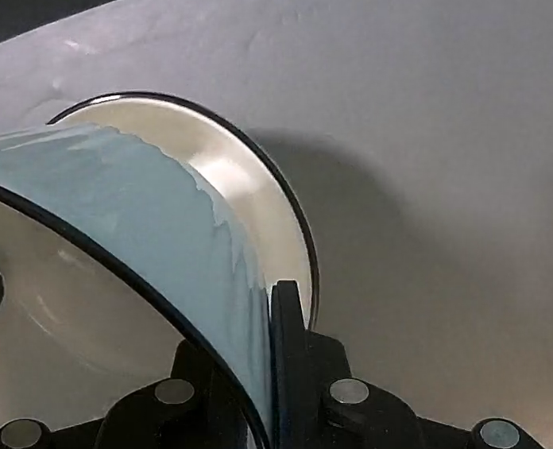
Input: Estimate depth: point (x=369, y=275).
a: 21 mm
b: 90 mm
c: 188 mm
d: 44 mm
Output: c: 188 mm
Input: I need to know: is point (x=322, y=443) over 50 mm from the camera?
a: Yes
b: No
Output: a: Yes
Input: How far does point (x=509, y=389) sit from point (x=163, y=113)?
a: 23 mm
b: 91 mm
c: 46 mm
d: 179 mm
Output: d: 179 mm
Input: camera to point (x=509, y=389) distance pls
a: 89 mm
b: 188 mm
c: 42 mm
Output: b: 188 mm
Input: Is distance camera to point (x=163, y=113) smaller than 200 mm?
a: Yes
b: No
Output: a: Yes
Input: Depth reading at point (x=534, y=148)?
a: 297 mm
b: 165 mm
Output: b: 165 mm
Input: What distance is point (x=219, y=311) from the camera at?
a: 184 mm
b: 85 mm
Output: b: 85 mm
